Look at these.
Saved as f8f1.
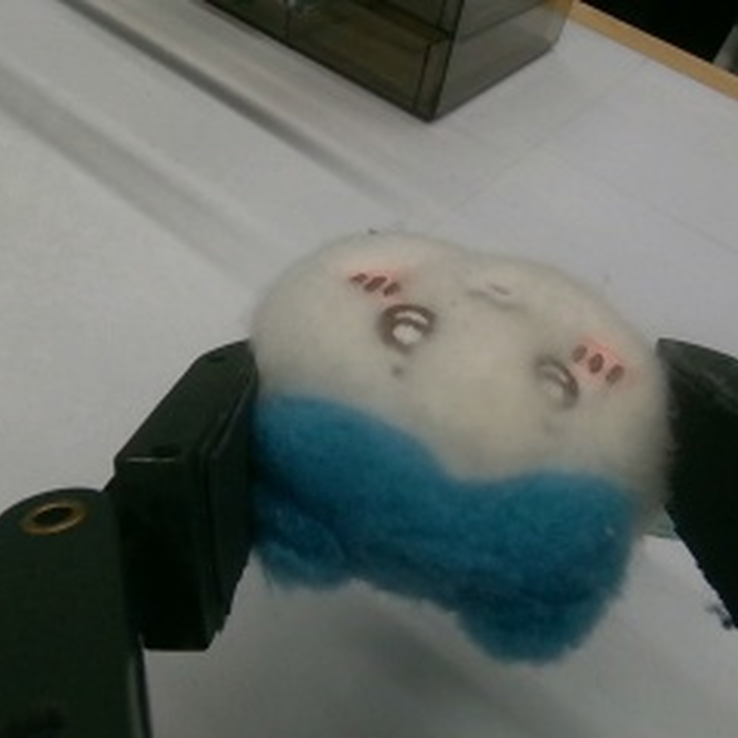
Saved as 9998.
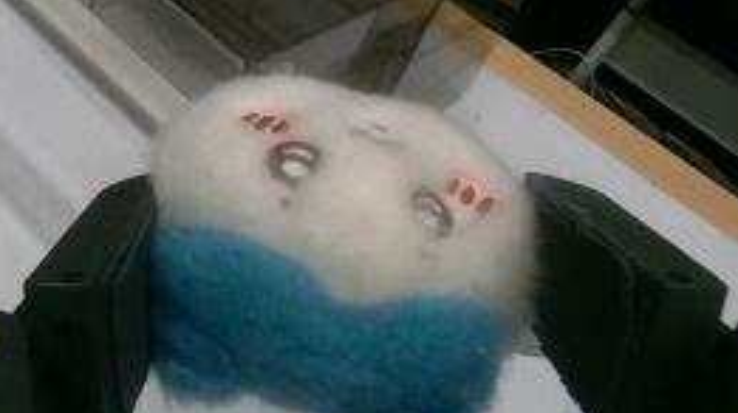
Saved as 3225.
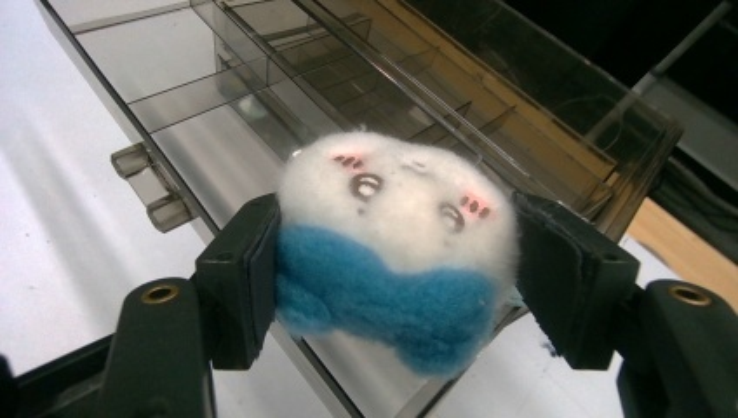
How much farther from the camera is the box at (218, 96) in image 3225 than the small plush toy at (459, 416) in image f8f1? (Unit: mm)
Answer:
90 millimetres
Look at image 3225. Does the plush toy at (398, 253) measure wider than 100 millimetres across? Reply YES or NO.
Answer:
NO
